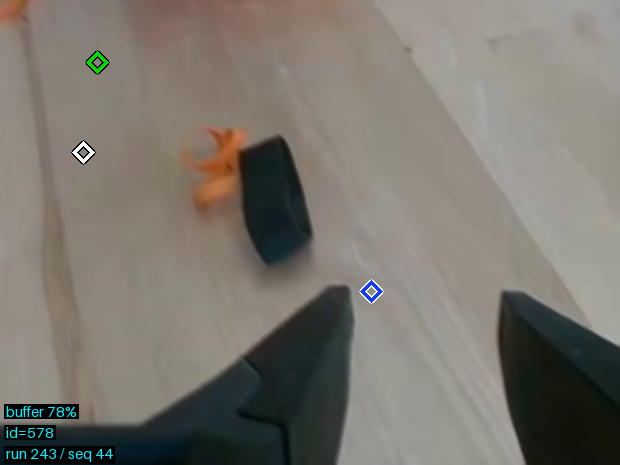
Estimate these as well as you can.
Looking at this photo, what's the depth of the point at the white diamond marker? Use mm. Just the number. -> 273
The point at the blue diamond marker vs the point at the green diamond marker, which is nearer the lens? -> point at the blue diamond marker
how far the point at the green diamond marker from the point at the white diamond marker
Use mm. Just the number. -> 63
